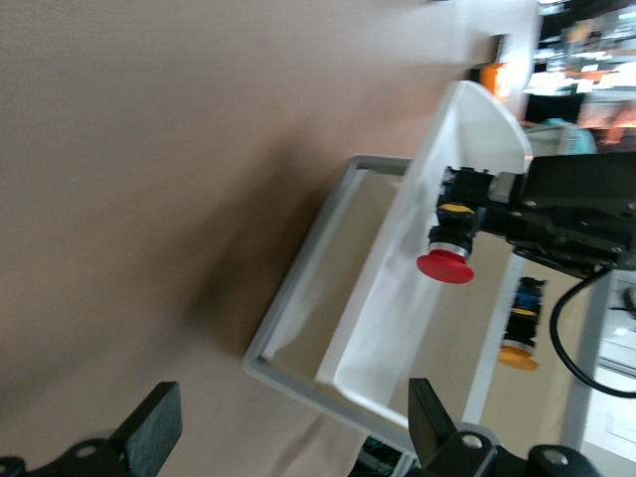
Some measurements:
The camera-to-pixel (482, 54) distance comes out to 83 cm.
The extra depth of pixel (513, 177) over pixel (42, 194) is 3 cm.
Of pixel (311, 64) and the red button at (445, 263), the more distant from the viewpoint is pixel (311, 64).
